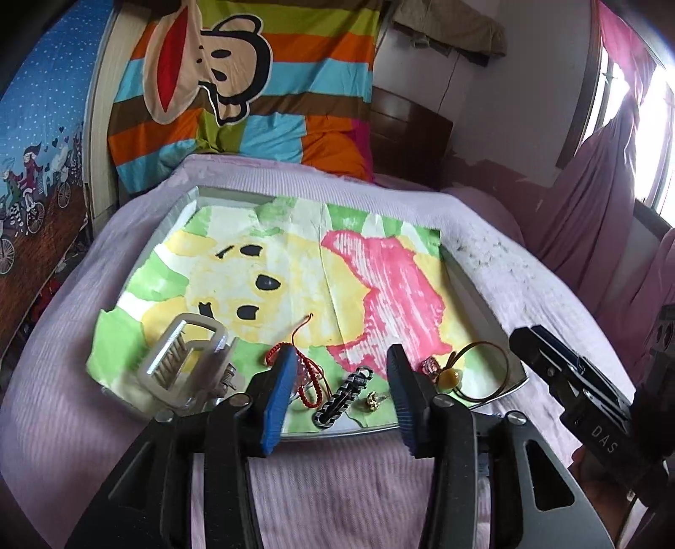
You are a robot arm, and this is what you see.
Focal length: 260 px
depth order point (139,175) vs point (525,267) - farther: Point (139,175).
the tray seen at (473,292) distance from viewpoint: 0.300 m.
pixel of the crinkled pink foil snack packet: Not in this picture.
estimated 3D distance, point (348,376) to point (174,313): 0.135 m.
